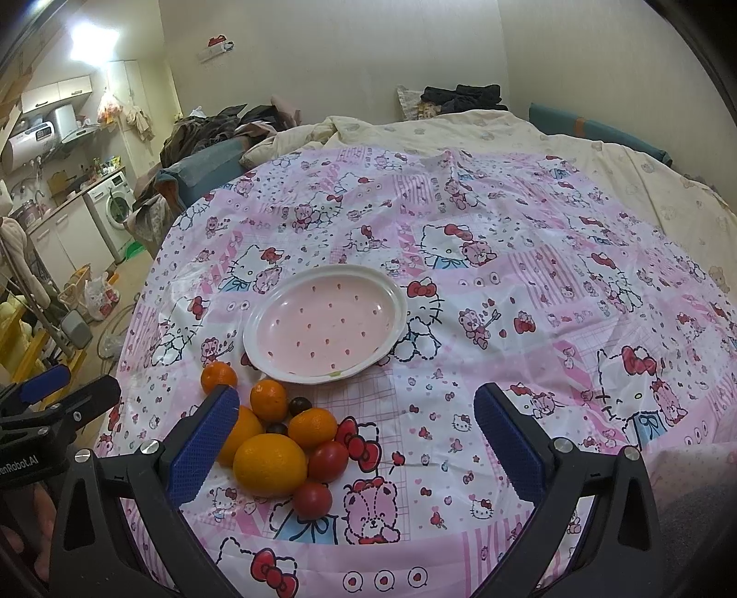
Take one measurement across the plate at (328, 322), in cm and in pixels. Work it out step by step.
True span ≈ 19.8 cm
Edge pixels: (243, 340), (406, 307)
Apparent span = √((406 − 243)² + (340 − 307)²) = 166 px
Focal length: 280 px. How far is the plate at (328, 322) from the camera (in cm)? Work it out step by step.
Depth = focal length × true span ÷ apparent span = 280 × 19.8 ÷ 166 = 33.4 cm
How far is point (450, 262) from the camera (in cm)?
39.1
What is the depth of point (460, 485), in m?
0.178
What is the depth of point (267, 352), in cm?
32.1
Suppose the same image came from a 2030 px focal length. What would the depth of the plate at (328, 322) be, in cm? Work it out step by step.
Depth = focal length × true span ÷ apparent span = 2030 × 19.8 ÷ 166 = 242.1 cm
